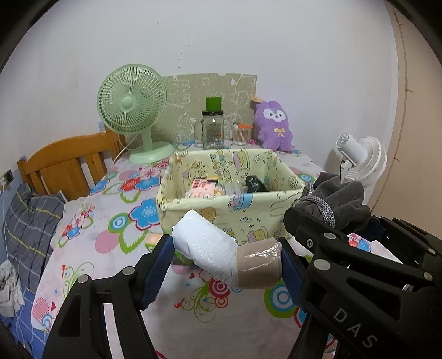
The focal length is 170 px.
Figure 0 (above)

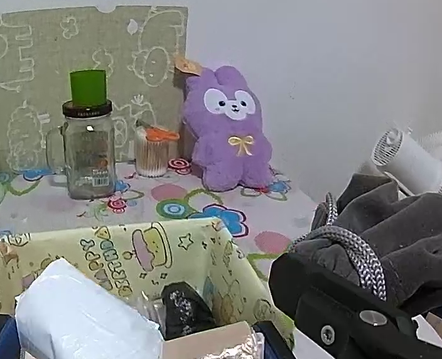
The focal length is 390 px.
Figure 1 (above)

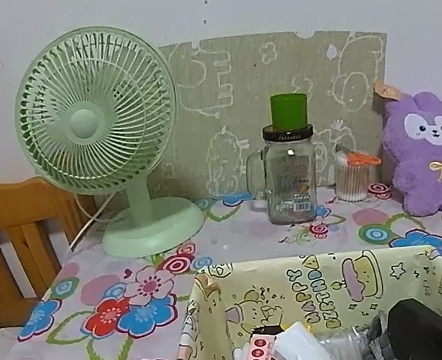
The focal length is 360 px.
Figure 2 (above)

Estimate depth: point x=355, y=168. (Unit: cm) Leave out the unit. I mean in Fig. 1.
92.0
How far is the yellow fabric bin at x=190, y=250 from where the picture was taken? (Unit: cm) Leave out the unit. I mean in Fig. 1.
33.9
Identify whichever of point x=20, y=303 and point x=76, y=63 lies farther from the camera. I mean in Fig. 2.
point x=20, y=303
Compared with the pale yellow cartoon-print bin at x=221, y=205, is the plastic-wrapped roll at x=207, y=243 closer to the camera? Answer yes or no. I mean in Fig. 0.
Yes
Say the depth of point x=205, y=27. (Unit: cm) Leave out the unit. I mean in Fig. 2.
58.1
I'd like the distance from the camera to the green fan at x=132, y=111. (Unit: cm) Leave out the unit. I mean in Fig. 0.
37.8
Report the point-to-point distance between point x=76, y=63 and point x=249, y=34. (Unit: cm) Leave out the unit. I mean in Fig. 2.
30.1
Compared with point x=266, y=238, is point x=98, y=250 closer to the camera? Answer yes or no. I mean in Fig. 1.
Yes
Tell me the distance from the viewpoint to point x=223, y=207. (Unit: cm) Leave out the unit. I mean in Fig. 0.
19.5
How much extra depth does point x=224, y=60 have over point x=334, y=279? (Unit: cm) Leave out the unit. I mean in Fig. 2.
33.0
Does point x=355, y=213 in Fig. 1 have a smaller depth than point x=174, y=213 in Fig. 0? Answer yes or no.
Yes
